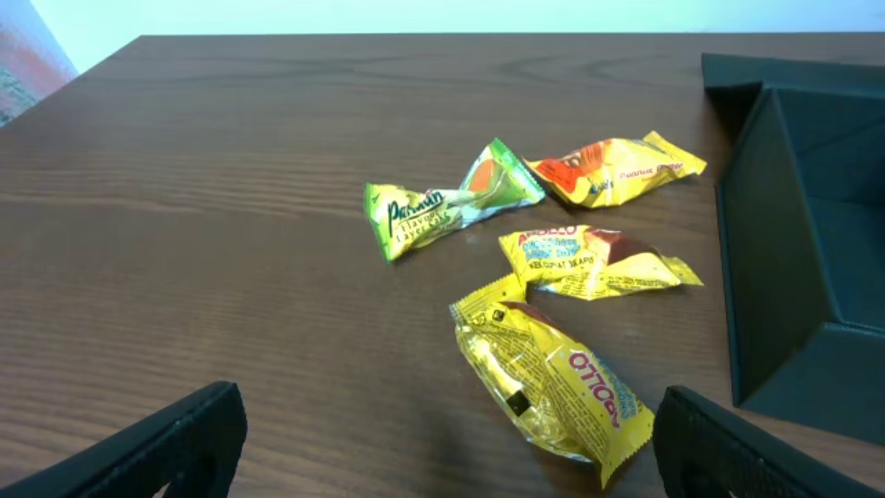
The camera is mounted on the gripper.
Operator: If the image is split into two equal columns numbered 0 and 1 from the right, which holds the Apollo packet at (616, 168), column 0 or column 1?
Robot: Column 0.
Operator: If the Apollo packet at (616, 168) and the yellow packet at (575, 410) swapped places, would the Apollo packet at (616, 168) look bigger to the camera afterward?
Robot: Yes.
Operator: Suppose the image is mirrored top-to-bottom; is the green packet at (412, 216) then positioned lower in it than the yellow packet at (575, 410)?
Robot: Yes.
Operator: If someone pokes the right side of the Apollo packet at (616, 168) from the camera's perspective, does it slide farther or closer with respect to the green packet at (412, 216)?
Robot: Closer.
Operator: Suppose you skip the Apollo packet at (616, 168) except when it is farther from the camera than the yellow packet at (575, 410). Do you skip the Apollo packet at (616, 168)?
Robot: No.
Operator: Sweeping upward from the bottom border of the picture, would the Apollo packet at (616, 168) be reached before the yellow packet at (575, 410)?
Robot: No.
